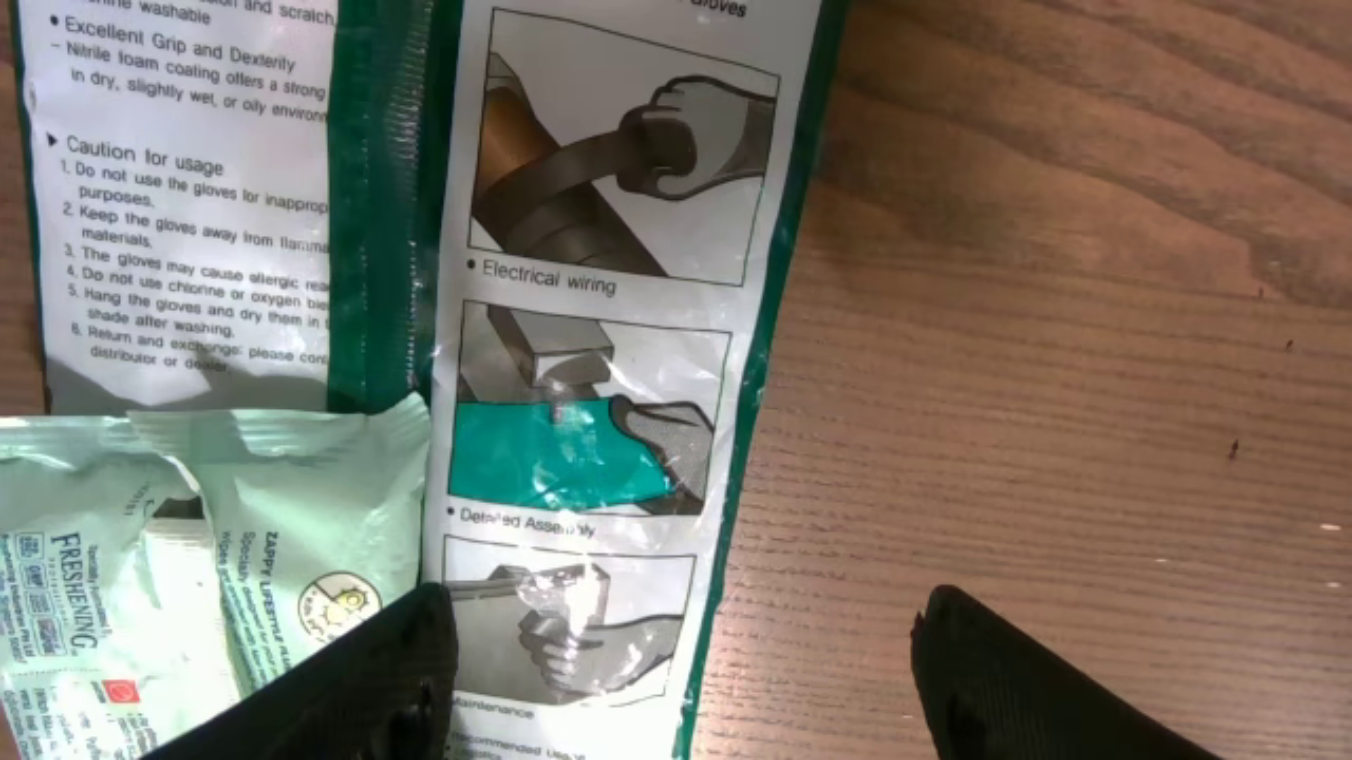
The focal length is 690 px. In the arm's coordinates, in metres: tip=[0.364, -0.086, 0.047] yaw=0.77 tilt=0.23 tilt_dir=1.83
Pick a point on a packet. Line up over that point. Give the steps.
Packet: at (115, 661)
Spot straight below the gripper: (652, 495)
Error right in the picture ≈ -0.093 m
Error up in the picture ≈ -0.020 m
Picture right, in the arm's axes = (cos(yaw), sin(yaw)) = (cos(0.77), sin(0.77)) = (0.718, 0.696)
Picture up, in the arm's axes = (-sin(yaw), cos(yaw)) = (-0.696, 0.718)
Move = error right * picture right + error up * picture up = -0.093 * (0.718, 0.696) + (-0.020) * (-0.696, 0.718) = (-0.053, -0.079) m
Goal = tip + move = (0.364, -0.086) + (-0.053, -0.079) = (0.311, -0.165) m
Length of the move = sqrt((-0.053)^2 + (-0.079)^2) = 0.095 m
Lined up before moving (within 0.02 m)? 0.095 >= 0.02, so no
